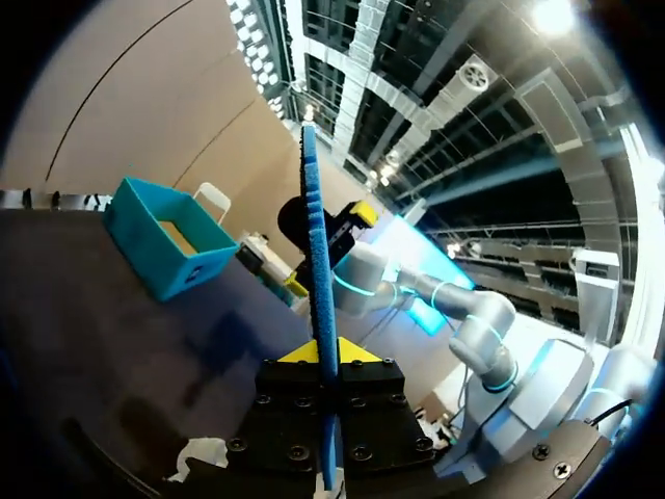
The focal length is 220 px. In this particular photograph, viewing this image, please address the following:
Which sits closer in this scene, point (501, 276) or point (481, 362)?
point (481, 362)

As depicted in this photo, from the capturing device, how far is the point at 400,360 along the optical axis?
228.9 centimetres

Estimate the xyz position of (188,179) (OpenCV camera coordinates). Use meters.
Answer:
(-1.553, -0.824, 1.939)

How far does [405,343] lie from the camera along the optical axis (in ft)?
7.464

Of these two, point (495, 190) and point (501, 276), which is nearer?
point (495, 190)

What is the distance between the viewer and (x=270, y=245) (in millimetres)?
2467

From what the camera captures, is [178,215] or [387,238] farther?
[387,238]

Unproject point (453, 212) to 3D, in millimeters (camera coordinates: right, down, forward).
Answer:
(3998, -1368, 6266)

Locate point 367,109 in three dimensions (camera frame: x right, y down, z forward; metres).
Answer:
(1.052, -4.154, 5.253)

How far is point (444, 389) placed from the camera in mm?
2324

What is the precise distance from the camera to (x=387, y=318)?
7.409 feet

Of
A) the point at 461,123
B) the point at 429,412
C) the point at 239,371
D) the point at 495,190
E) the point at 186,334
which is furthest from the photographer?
the point at 495,190

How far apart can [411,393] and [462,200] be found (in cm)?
542.6

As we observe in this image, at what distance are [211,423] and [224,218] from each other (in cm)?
262.8

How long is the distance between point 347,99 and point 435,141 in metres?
2.623

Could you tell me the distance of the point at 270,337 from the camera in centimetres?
67.8

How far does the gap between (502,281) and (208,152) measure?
314.68 inches

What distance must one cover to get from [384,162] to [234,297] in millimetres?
6826

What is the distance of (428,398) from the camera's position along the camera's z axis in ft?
7.696

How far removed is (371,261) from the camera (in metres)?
0.459

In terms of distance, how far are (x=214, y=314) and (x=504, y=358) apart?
0.786m

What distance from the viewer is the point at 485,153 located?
12.480ft

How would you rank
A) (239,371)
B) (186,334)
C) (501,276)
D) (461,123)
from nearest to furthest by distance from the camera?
(186,334), (239,371), (461,123), (501,276)
